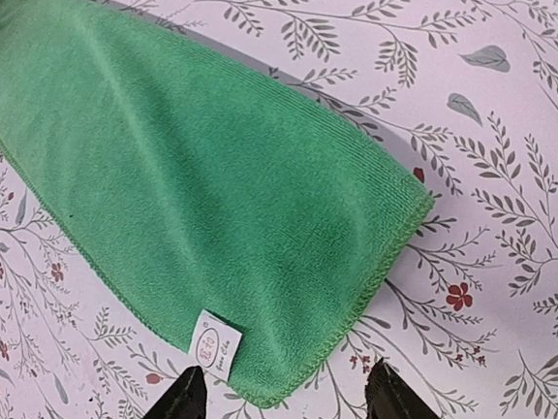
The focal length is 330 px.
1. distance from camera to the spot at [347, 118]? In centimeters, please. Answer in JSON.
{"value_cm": 16.4}
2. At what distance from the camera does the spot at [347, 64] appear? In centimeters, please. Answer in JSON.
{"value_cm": 16.6}
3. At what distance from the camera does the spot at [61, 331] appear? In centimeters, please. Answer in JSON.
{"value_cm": 19.1}
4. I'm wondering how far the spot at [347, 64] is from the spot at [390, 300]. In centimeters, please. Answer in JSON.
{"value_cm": 12.5}
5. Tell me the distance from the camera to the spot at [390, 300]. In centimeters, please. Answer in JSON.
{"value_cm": 15.1}
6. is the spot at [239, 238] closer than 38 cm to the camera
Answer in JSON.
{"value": true}
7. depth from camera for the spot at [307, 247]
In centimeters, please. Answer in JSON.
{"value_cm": 15.1}
